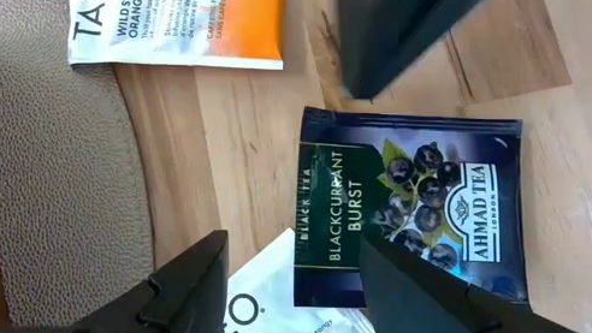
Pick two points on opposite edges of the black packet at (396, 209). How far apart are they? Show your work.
Physical span ≈ 7.5 cm
Opposite edges: (296, 207), (520, 213)
Apparent span = sqrt((520 - 296)^2 + (213 - 207)^2) = 224 px
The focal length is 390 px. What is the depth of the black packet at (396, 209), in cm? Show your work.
Distance = focal length * physical span / apparent span = 390 * 7.5 / 224 = 13.1 cm
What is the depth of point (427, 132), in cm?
13.6
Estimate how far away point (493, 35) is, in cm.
14.5
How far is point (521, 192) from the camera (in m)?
0.133
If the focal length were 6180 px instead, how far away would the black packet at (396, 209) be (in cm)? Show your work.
Distance = focal length * physical span / apparent span = 6180 * 7.5 / 224 = 206.9 cm
